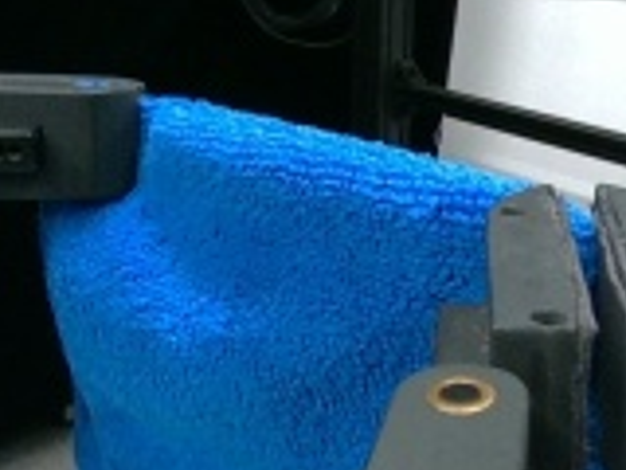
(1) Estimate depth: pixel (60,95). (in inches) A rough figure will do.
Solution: 8 inches or so.
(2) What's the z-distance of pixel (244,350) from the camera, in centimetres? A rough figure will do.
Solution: Its depth is about 17 centimetres.
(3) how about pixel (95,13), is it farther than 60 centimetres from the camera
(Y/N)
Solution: Y
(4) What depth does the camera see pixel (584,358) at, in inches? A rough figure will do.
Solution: Its depth is about 3 inches.
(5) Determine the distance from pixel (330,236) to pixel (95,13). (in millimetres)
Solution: Roughly 1309 millimetres.
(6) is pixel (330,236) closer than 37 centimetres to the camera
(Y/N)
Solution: Y
